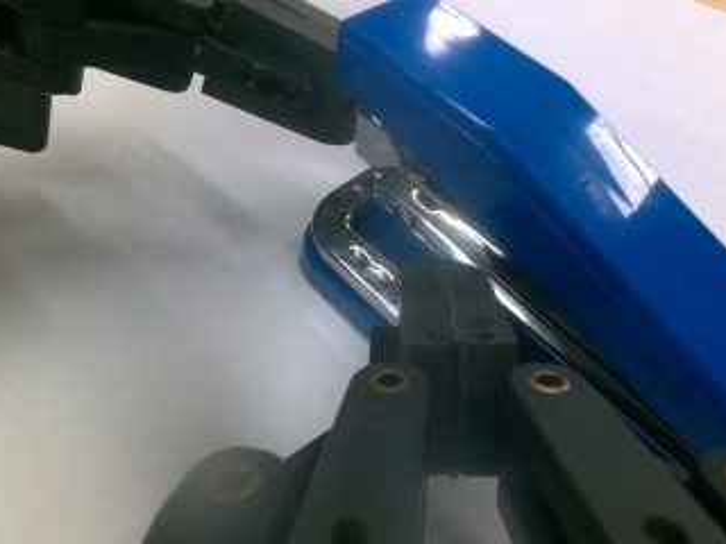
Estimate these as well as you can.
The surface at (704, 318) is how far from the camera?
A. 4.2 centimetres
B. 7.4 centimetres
B

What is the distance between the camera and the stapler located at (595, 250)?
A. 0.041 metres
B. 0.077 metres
B

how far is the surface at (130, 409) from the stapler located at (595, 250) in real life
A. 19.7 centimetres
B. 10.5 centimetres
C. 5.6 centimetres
B

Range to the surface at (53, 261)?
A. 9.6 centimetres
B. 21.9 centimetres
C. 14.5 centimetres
C

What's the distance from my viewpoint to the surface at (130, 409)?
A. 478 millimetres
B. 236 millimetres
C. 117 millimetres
C

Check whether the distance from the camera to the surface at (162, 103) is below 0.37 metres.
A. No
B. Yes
B

